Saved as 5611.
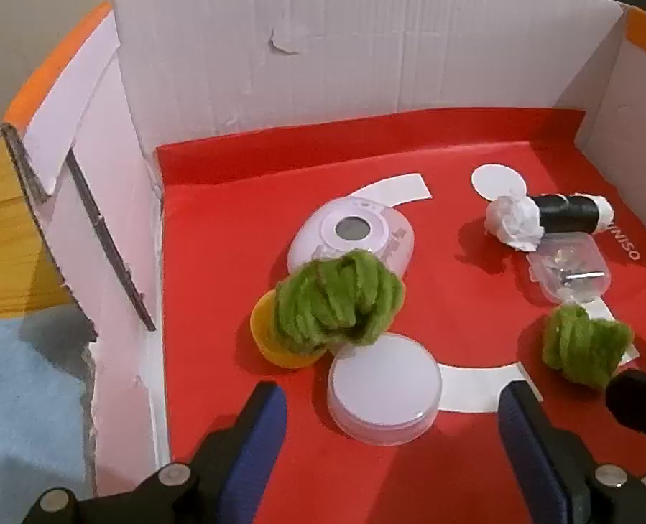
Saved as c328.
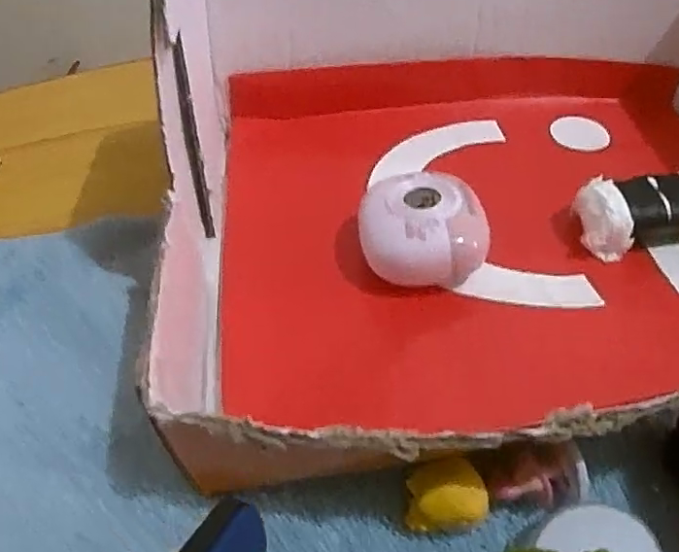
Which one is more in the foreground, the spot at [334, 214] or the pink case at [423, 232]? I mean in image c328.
The pink case at [423, 232].
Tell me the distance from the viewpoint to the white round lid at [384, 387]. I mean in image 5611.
137 mm.
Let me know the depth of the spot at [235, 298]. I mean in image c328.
209 mm.
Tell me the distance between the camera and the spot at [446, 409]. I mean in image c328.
167 mm.
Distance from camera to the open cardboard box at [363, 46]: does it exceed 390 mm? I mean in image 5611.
No.
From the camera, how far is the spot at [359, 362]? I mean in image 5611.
144 mm.
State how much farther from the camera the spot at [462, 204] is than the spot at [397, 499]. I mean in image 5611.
93 mm.
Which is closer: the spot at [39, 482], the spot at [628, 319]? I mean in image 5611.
The spot at [39, 482].
